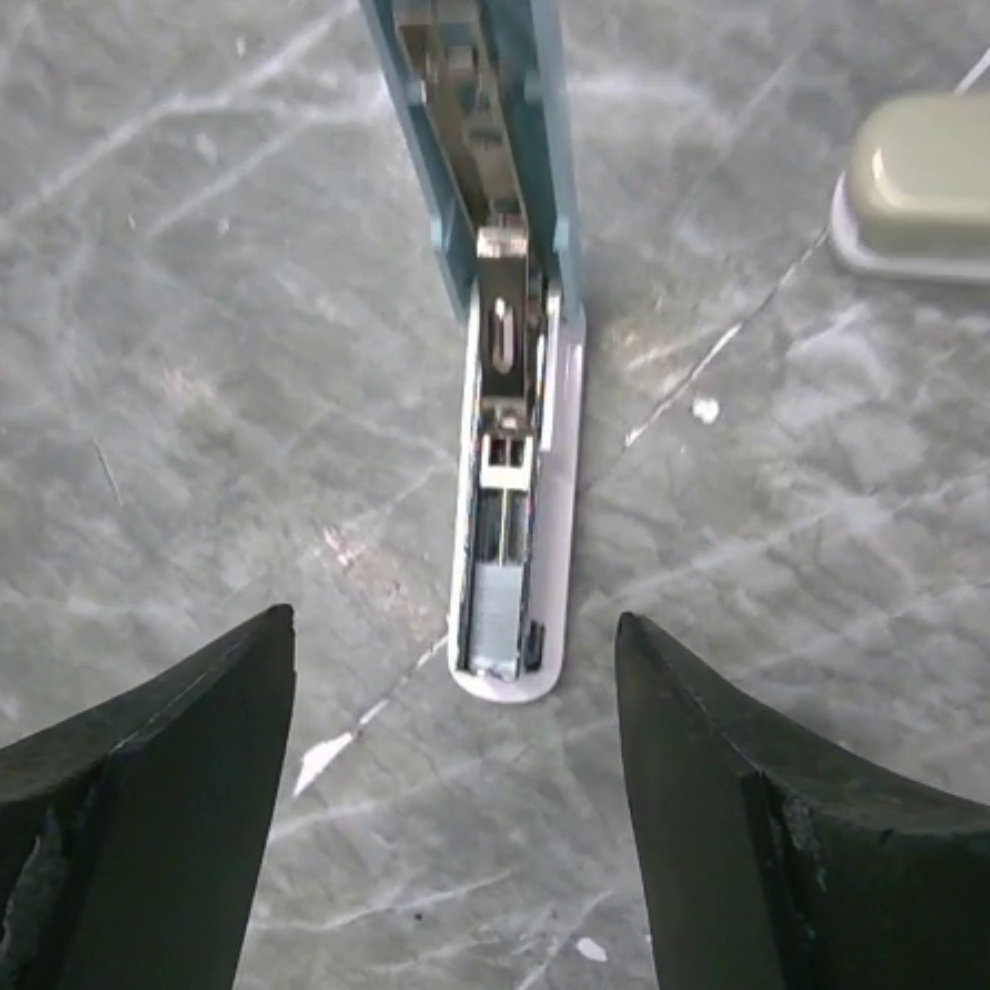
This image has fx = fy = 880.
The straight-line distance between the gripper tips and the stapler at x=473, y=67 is 9.5 cm.
